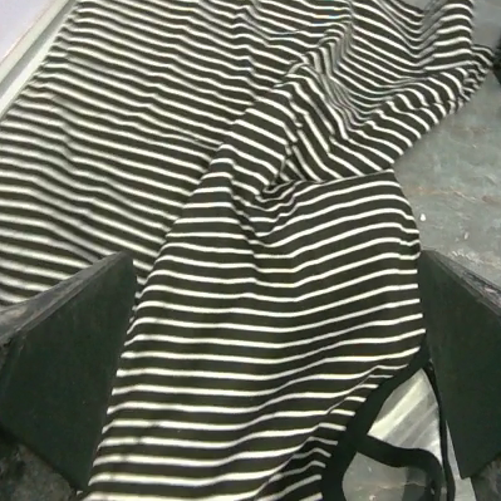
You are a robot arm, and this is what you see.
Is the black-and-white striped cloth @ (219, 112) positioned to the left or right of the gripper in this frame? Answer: Left.
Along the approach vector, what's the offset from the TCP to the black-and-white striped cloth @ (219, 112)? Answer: 18.8 cm.
